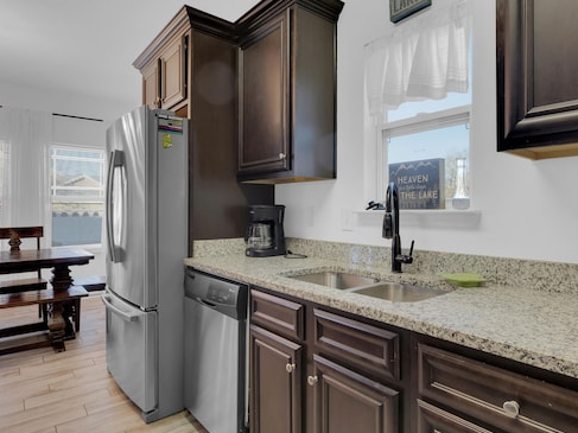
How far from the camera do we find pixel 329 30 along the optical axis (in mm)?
2201

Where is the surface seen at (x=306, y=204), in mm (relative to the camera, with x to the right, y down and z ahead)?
(126, -80, 2464)

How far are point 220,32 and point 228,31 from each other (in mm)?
58

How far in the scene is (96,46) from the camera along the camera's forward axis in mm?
3696

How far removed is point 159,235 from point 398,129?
4.82 feet

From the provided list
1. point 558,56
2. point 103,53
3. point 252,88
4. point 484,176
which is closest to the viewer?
point 558,56

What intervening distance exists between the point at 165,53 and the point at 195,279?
1.63m

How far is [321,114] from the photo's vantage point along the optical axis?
2.17 meters

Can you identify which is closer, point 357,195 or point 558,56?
point 558,56

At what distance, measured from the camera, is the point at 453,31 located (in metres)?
1.60

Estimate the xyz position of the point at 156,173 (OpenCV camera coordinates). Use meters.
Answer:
(-0.75, -0.24, 2.14)

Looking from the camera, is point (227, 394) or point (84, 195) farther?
point (84, 195)

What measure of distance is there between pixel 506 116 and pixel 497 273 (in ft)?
2.25

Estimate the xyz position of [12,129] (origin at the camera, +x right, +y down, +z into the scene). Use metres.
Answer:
(-3.45, -1.09, 4.86)

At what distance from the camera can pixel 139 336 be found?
220 cm

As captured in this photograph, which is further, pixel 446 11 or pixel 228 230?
pixel 228 230

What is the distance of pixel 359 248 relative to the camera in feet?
6.71

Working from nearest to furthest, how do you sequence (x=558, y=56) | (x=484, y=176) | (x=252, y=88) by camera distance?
(x=558, y=56), (x=484, y=176), (x=252, y=88)

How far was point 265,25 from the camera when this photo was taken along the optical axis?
2217 millimetres

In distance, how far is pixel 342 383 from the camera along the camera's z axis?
122 cm

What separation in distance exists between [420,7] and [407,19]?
94 mm

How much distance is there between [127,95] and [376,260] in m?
4.73

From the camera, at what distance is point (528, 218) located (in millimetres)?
1358
